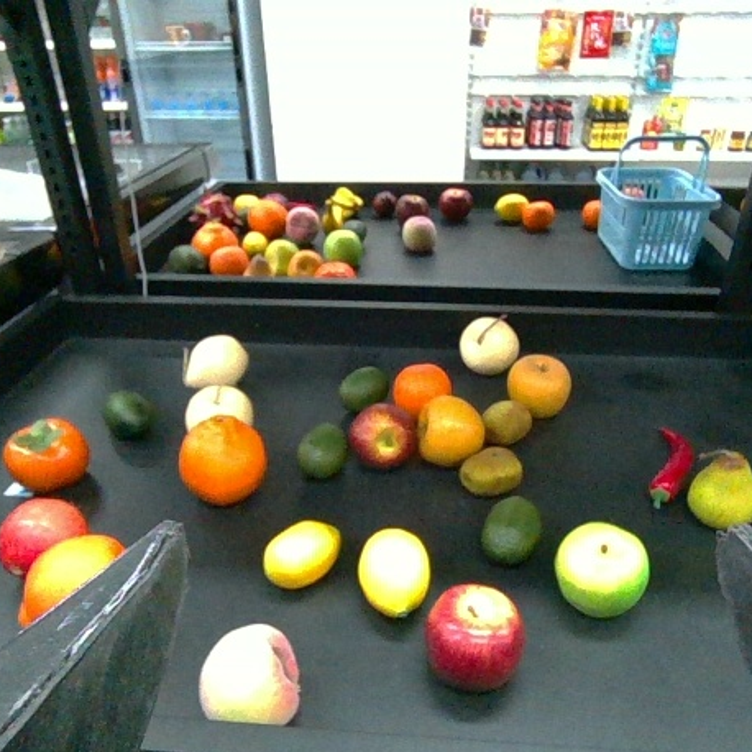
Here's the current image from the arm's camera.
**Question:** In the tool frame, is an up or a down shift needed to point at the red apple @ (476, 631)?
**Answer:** down

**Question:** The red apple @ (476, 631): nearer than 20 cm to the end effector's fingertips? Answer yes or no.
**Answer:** no

